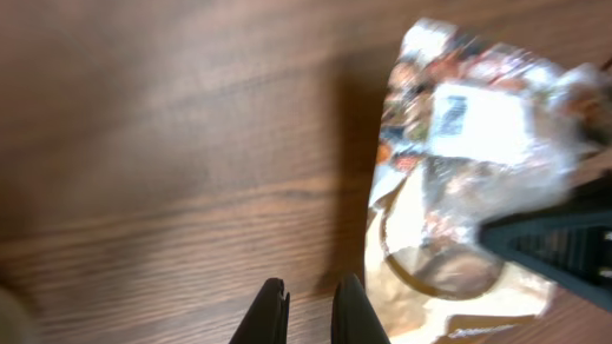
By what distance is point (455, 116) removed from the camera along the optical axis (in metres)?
0.192

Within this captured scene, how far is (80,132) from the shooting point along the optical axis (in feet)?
0.663

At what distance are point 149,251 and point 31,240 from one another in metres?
0.062

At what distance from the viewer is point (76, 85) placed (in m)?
0.197

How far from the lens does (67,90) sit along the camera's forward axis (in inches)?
7.73

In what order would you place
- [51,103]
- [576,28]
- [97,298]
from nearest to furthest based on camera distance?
[51,103] → [97,298] → [576,28]

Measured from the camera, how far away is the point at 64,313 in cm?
21.5

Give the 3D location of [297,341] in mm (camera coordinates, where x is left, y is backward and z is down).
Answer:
(1, -63, 28)

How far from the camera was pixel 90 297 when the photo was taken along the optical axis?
0.717 feet

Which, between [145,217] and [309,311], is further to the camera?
[309,311]

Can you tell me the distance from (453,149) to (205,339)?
0.194 meters

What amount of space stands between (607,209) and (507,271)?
59mm

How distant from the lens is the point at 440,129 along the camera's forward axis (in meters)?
0.193

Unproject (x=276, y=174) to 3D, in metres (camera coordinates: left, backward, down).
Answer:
(0.019, -0.251, 0.002)

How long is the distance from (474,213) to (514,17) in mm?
190

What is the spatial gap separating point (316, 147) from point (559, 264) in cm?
15.3

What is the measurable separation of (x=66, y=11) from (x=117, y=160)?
8.2cm

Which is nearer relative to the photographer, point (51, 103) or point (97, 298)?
point (51, 103)

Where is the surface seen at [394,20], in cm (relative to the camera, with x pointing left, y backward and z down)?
(-6.1, -26.5, -10.5)

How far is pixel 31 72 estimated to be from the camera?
0.189 meters

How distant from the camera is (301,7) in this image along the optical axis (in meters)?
0.238

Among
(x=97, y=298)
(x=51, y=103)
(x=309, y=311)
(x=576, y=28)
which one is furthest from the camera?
(x=576, y=28)

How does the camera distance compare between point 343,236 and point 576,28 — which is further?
point 576,28
